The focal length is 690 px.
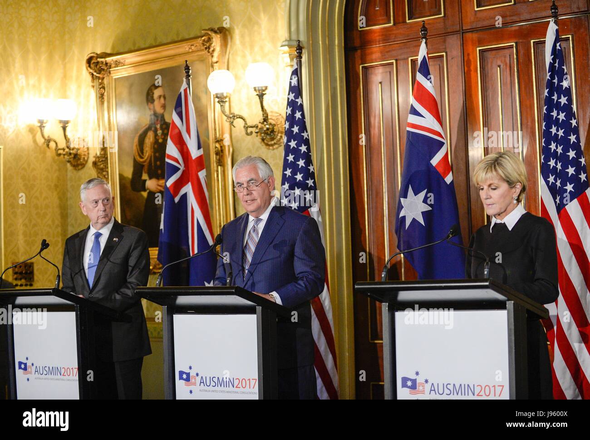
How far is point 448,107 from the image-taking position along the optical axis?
5.30 meters

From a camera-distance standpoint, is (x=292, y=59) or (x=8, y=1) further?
(x=8, y=1)

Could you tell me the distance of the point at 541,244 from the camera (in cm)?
319

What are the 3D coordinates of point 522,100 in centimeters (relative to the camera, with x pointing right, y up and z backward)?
(166, 88, -502)

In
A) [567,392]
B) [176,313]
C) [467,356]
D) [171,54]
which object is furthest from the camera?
[171,54]

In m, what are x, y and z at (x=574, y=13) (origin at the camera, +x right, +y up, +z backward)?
(1.97, 1.45, -4.82)

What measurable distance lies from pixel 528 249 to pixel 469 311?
73cm

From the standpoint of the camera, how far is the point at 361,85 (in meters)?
5.67

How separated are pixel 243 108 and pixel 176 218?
44.0 inches

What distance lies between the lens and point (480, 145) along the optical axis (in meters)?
5.15

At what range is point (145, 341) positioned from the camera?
4.20 m

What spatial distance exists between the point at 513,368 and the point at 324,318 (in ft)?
8.69

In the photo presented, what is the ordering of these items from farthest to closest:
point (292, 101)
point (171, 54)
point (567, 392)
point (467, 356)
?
1. point (171, 54)
2. point (292, 101)
3. point (567, 392)
4. point (467, 356)

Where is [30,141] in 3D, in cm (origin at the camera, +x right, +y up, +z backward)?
(-260, 77, -673)

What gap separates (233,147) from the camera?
5984 millimetres

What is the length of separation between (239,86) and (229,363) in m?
3.40

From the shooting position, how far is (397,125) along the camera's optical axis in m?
5.49

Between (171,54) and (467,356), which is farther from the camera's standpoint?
(171,54)

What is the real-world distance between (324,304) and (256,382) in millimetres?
2204

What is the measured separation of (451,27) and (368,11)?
0.75 meters

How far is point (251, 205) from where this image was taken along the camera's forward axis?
11.6 feet

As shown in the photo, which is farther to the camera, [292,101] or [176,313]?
[292,101]

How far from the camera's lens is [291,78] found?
17.4 ft
